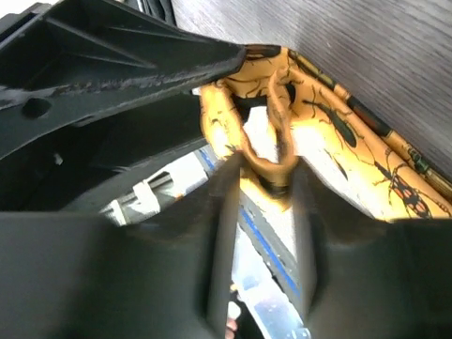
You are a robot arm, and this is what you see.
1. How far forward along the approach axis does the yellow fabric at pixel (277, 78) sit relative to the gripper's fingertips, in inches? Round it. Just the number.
1
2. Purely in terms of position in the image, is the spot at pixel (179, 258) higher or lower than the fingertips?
lower
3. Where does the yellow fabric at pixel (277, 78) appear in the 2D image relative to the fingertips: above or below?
above
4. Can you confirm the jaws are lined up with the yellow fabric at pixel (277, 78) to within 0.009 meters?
no
